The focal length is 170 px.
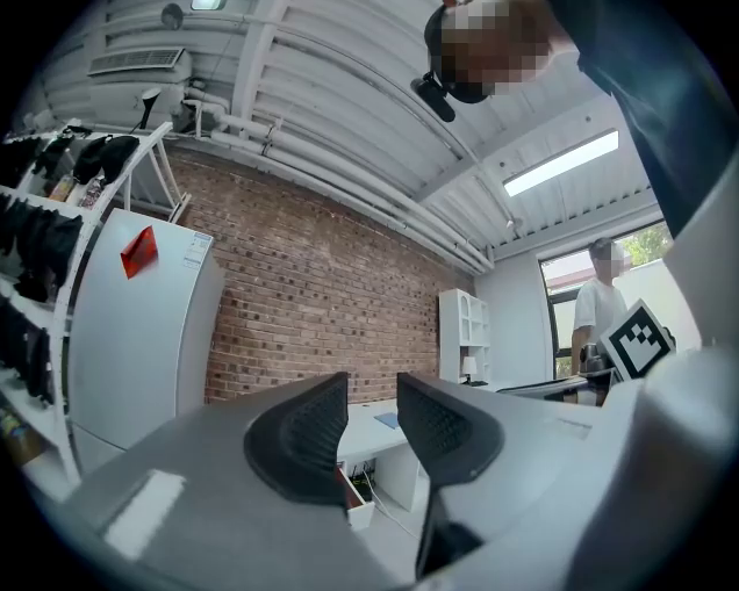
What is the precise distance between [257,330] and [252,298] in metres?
0.21

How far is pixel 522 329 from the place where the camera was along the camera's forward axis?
2035 mm

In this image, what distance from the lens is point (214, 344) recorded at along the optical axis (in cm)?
84.3

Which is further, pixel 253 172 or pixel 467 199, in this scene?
pixel 467 199

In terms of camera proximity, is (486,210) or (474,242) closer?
(486,210)

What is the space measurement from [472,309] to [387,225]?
147.7cm

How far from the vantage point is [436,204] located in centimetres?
189.9

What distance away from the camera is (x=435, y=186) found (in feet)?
5.01

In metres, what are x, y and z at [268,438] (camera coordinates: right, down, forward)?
(-0.034, 0.048, 0.045)

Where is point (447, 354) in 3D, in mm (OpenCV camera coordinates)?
(853, 655, 1764)

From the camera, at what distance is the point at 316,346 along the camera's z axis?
3.969ft

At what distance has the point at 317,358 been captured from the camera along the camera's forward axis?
47.12 inches

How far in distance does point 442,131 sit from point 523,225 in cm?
190.7

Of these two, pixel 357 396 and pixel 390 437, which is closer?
pixel 390 437

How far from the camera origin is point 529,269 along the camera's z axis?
210.0 cm

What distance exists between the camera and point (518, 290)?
219.2 centimetres

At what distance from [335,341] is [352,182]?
1323 mm
